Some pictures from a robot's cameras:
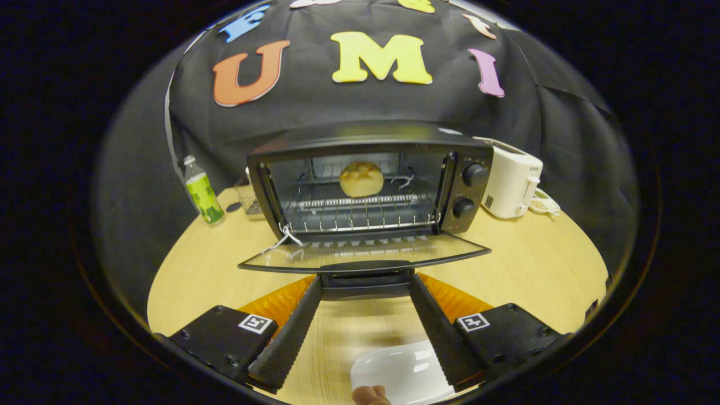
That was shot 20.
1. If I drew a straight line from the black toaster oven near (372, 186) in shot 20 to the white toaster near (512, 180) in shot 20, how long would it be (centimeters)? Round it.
approx 29 cm
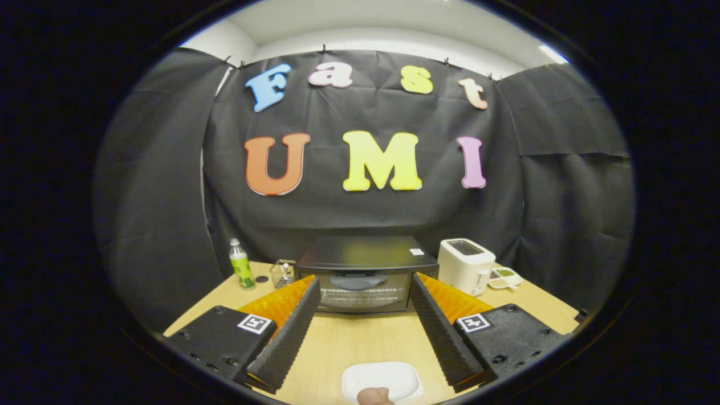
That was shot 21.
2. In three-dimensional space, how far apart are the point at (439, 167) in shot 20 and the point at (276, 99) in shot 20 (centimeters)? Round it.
They're about 56 cm apart.
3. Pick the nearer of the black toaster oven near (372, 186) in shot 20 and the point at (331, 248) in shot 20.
The point at (331, 248) in shot 20 sits closer.
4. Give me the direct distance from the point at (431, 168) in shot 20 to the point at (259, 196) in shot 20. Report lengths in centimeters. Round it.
I'd say 26 cm.
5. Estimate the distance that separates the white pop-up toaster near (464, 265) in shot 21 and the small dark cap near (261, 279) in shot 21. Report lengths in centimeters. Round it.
About 68 cm.
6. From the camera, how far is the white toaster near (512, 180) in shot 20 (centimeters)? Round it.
Its depth is about 27 cm.
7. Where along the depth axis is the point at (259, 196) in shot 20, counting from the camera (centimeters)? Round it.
That's 23 cm.
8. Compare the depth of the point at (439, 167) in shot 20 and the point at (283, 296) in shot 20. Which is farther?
The point at (439, 167) in shot 20 is further.
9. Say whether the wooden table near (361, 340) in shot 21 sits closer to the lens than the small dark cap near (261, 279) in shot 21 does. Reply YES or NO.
YES
